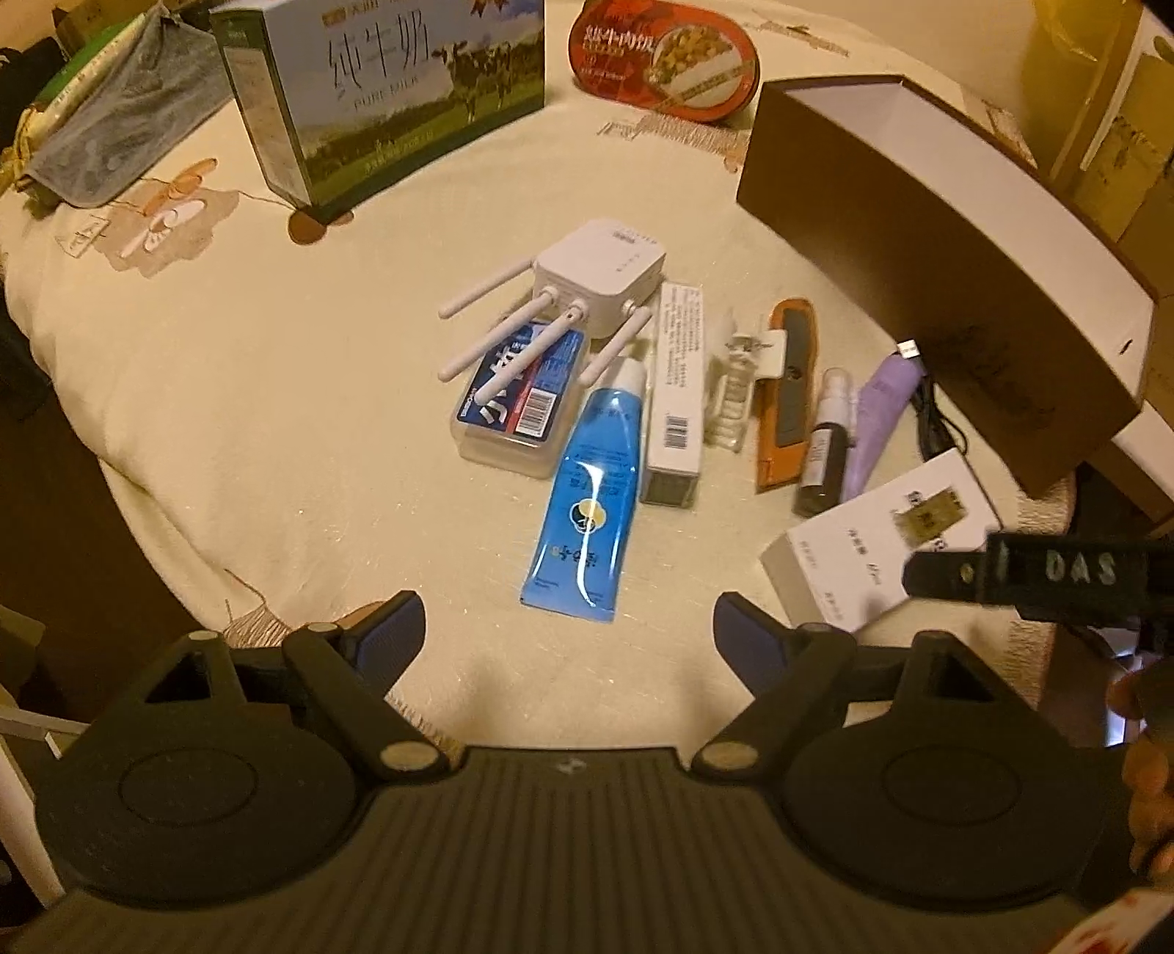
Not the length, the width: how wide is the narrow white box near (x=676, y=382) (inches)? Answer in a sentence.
For the narrow white box near (x=676, y=382), the width is 1.1 inches.
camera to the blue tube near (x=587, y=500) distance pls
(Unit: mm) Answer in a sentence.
The blue tube near (x=587, y=500) has a depth from the camera of 281 millimetres.
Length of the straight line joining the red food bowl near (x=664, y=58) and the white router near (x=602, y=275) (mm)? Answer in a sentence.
The Euclidean distance from the red food bowl near (x=664, y=58) to the white router near (x=602, y=275) measures 358 millimetres.
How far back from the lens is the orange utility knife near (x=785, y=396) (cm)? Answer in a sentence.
The range from the camera to the orange utility knife near (x=785, y=396) is 30.3 centimetres.
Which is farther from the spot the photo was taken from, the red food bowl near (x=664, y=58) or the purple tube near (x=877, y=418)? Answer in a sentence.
Of the two, the red food bowl near (x=664, y=58) and the purple tube near (x=877, y=418), the farther is the red food bowl.
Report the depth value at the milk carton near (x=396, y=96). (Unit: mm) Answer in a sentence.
The milk carton near (x=396, y=96) appears at a camera distance of 359 millimetres.
